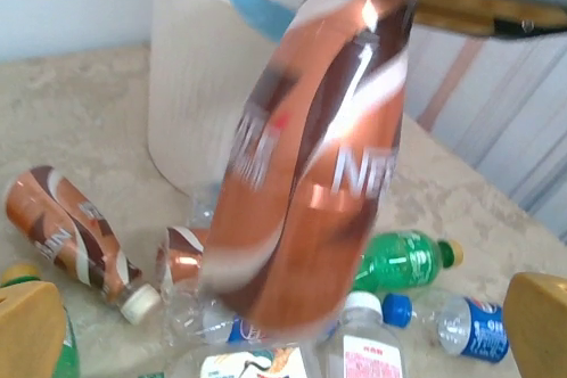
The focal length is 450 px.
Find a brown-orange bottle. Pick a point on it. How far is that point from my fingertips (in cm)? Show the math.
Where the fingertips would meet: pixel (279, 296), depth ≈ 9.4 cm
Brown-orange bottle: pixel (311, 165), depth ≈ 13.5 cm
Forward = object depth - fingertip depth = 13.5 - 9.4 = 4.1 cm
Right of the fingertips ≈ 1.0 cm
Down from the fingertips ≈ -2.5 cm
Total distance = sqrt(forward^2 + right^2 + down^2) = sqrt(4.1^2 + 1.0^2 + (-2.5)^2) = 4.9 cm
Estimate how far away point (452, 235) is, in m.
0.58
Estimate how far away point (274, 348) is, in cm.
33.4
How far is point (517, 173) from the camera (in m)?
0.73
